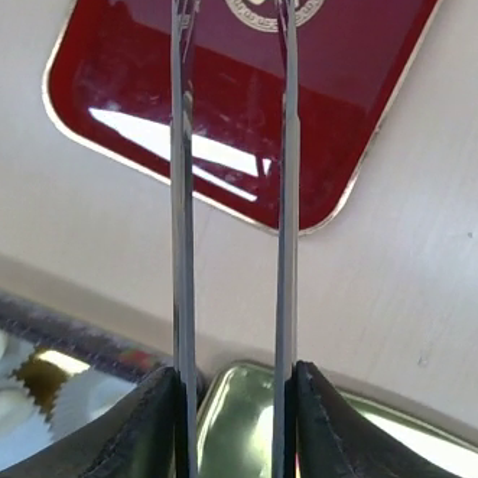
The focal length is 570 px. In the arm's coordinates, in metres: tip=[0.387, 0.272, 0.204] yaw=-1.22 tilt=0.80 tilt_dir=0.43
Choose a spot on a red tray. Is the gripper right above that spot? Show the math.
Red tray: pixel (367, 6)
Spot straight below the gripper: (271, 317)
Gap right in the image: about 0.052 m
Gap up in the image: about 0.161 m
Image right, in the arm's axes = (cos(yaw), sin(yaw)) = (cos(-1.22), sin(-1.22)) = (0.344, -0.939)
Image up, in the arm's axes = (-sin(yaw), cos(yaw)) = (0.939, 0.344)
Move = gap right * image right + gap up * image up = 0.052 * (0.344, -0.939) + 0.161 * (0.939, 0.344) = (0.169, 0.007) m
New position = tip + move = (0.387, 0.272) + (0.169, 0.007) = (0.556, 0.279) m
Distance to move = sqrt(0.169^2 + 0.007^2) = 0.169 m
Lined up (within 0.02 m)? 0.169 >= 0.02, so no
